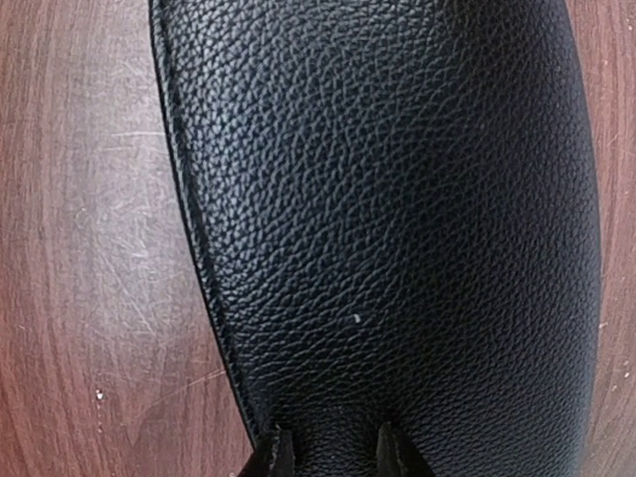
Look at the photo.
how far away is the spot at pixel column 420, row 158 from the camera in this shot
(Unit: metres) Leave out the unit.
0.08
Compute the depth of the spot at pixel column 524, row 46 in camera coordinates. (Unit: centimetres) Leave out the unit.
8
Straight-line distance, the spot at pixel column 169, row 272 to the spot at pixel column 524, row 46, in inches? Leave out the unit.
4
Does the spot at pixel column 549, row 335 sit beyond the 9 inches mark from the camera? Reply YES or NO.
NO
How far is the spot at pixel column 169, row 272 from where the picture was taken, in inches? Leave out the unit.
4
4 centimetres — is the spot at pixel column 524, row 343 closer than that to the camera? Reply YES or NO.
NO
